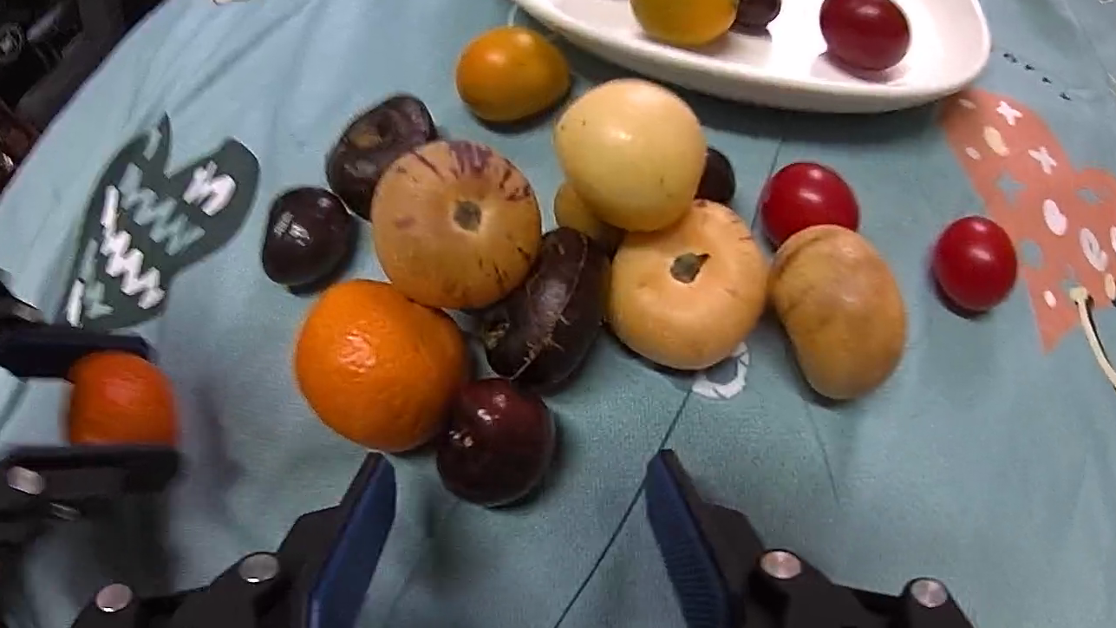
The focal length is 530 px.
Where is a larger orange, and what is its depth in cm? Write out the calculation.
Position in the image: (381, 363)
Edge pixels: (341, 435), (412, 301)
Size in pixels = √((412 − 341)² + (435 − 301)²) = 152 px
Physical size ≈ 3.8 cm
Distance from the camera = focal length × physical size ÷ size in pixels = 530 × 3.8 ÷ 152 = 13.2 cm
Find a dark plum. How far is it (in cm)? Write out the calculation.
Position in the image: (496, 442)
Edge pixels: (477, 504), (519, 387)
Size in pixels = √((519 − 477)² + (504 − 387)²) = 124 px
Physical size ≈ 3.1 cm
Distance from the camera = focal length × physical size ÷ size in pixels = 530 × 3.1 ÷ 124 = 13.2 cm
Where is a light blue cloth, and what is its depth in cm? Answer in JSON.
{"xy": [918, 499], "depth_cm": 11.8}
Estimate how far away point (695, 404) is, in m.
0.142
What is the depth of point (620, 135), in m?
0.116
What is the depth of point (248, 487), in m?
0.148
